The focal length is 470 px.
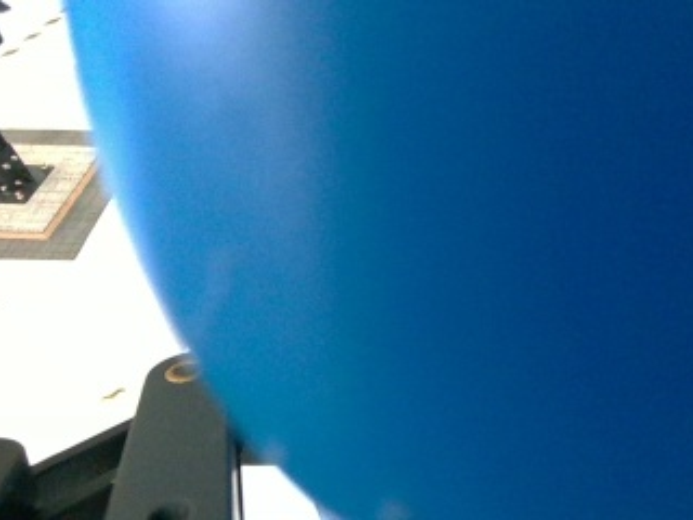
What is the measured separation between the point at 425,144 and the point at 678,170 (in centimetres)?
2.3

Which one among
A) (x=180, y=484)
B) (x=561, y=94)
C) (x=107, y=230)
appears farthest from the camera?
(x=107, y=230)

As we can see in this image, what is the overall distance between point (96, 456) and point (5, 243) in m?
0.782

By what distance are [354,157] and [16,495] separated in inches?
2.78

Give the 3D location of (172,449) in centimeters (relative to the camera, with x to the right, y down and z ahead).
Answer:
(-2.7, 3.0, 7.5)

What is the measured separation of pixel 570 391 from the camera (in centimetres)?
4.9

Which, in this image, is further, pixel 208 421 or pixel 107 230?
pixel 107 230

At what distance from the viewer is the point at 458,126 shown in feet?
0.142

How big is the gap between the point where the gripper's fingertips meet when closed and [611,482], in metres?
0.063

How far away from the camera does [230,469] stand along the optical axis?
72 millimetres

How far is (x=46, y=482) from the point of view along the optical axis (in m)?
0.080

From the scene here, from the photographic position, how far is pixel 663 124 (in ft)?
0.126

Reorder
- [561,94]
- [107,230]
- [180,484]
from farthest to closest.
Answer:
[107,230] → [180,484] → [561,94]

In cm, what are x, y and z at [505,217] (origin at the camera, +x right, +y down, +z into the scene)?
(1.6, -0.4, 4.5)

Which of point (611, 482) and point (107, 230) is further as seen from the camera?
point (107, 230)

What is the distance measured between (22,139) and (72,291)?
38.8cm

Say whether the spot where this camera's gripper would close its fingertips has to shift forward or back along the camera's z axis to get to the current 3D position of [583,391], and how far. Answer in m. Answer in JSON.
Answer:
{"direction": "back", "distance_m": 0.062}

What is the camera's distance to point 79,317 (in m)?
0.619

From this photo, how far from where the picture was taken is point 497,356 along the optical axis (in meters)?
0.050

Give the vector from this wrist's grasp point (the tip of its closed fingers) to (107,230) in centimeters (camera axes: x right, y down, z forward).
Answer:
(-37.1, -5.2, 61.3)

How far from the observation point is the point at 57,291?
0.649 m

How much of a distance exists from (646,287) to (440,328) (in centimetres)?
2.1

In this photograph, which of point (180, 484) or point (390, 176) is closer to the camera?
point (390, 176)

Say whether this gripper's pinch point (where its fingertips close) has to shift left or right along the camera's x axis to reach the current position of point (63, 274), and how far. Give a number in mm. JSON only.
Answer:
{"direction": "left", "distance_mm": 403}

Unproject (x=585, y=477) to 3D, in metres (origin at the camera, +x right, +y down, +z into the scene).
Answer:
(0.028, 0.026, 0.053)

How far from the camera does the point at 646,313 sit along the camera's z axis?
0.145 feet
